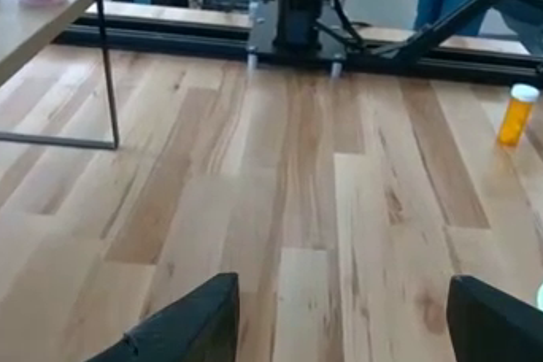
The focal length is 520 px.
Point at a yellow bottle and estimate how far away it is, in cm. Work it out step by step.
Location: (523, 92)
Endpoints: (509, 144), (527, 87)
Apparent size = √((527 - 509)² + (144 - 87)²) = 60 px
Actual size ≈ 6.1 cm
Distance = focal length × actual size / apparent size = 520 × 6.1 / 60 = 52.9 cm
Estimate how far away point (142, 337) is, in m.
0.07
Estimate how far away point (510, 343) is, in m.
0.08
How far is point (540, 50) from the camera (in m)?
0.73
